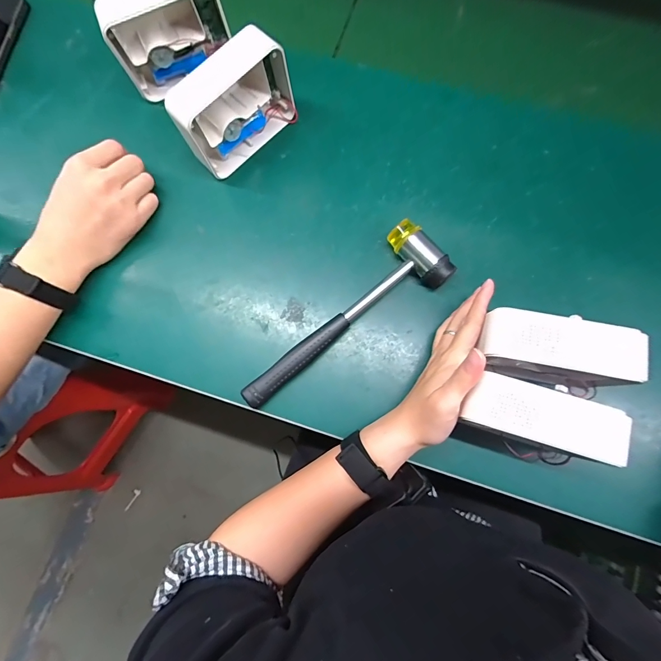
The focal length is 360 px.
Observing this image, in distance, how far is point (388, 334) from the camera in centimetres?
39.9

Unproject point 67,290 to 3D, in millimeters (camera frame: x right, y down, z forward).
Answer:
(-284, -43, 393)

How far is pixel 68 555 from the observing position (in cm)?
103.7

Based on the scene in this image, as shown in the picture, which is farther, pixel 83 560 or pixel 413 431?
pixel 83 560

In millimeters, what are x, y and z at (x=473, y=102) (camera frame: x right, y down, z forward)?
(172, -274, 437)

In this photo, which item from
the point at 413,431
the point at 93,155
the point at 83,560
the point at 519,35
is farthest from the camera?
the point at 83,560

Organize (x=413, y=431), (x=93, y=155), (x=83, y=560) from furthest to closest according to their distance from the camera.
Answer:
(x=83, y=560) → (x=93, y=155) → (x=413, y=431)

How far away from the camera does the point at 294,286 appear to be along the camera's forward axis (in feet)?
1.345

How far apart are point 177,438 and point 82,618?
1.775ft

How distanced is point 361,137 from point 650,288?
22.21 inches

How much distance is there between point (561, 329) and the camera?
0.292 m

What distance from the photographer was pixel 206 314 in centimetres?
41.5

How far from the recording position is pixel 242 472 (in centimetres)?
109.9

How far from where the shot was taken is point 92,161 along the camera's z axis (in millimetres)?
377

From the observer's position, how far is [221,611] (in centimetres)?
22.1

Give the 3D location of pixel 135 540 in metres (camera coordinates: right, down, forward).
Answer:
(-0.564, 0.608, 1.052)

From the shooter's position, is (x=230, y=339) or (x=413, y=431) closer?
(x=413, y=431)

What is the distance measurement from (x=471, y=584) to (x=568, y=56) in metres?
0.581

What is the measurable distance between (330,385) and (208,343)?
0.476 feet

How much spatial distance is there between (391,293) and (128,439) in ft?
3.289

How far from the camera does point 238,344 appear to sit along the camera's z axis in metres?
0.406

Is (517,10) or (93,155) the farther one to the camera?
(517,10)

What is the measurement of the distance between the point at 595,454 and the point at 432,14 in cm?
55.5
